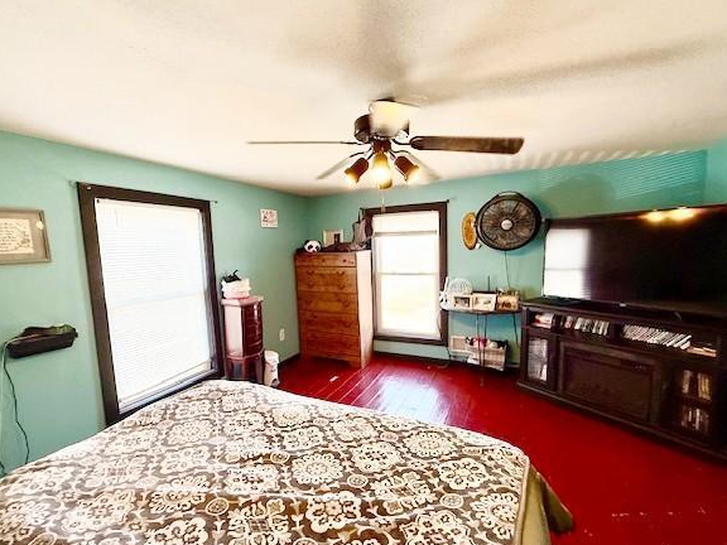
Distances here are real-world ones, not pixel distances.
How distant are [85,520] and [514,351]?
3.52 m

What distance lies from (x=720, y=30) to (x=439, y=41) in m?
1.00

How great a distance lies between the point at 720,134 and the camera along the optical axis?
2245 millimetres

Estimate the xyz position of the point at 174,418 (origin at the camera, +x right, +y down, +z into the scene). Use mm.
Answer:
(-997, 771, 1600)

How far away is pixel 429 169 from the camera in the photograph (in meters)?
2.95

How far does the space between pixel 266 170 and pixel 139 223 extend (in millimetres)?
1133

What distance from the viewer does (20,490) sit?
3.62ft

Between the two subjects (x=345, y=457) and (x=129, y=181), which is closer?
(x=345, y=457)

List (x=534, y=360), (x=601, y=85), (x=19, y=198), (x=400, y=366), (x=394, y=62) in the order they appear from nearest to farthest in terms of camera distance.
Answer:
(x=394, y=62) → (x=601, y=85) → (x=19, y=198) → (x=534, y=360) → (x=400, y=366)

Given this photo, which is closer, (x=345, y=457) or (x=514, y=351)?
(x=345, y=457)

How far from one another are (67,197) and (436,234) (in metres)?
3.30

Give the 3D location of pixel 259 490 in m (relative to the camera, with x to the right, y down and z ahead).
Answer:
(-0.38, 0.79, 1.10)

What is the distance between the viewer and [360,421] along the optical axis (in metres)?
1.53

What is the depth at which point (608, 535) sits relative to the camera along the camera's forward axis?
5.02ft

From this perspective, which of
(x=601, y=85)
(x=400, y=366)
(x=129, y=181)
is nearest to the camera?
(x=601, y=85)

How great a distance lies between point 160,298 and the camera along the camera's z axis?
8.62 ft

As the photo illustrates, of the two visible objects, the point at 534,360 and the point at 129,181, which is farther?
the point at 534,360

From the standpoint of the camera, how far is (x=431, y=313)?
3.87 meters

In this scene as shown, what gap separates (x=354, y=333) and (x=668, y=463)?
8.96 feet

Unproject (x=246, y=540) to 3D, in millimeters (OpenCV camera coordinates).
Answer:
(-350, 802, 900)

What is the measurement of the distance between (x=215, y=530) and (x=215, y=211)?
2728 mm

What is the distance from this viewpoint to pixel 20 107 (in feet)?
5.02

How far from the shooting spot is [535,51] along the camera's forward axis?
4.06 feet
